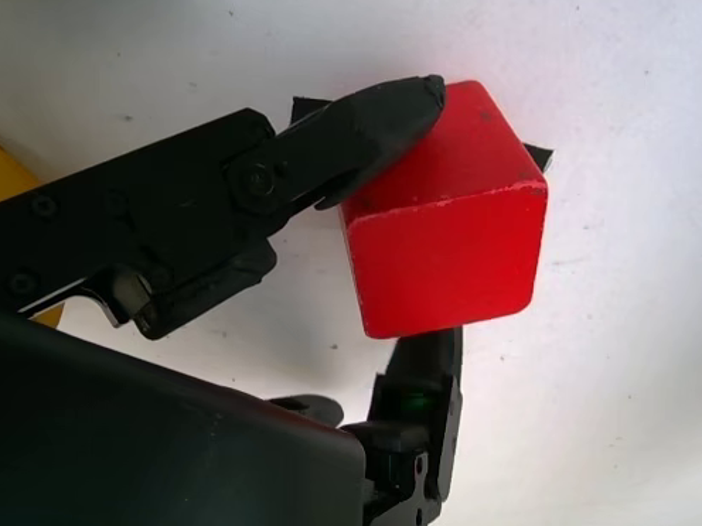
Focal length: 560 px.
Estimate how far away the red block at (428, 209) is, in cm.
12.3
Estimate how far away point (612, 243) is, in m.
0.210
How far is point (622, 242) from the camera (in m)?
0.211
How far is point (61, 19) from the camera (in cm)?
13.0
